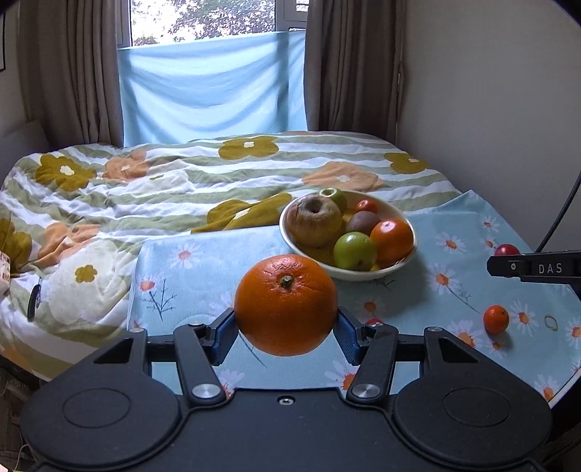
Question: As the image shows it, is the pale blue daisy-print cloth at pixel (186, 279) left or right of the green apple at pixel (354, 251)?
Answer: left

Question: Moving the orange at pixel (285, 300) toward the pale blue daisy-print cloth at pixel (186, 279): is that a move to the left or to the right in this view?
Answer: left

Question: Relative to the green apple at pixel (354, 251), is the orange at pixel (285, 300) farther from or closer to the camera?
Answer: closer

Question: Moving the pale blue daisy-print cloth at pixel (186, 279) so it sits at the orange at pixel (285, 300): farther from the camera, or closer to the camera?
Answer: closer

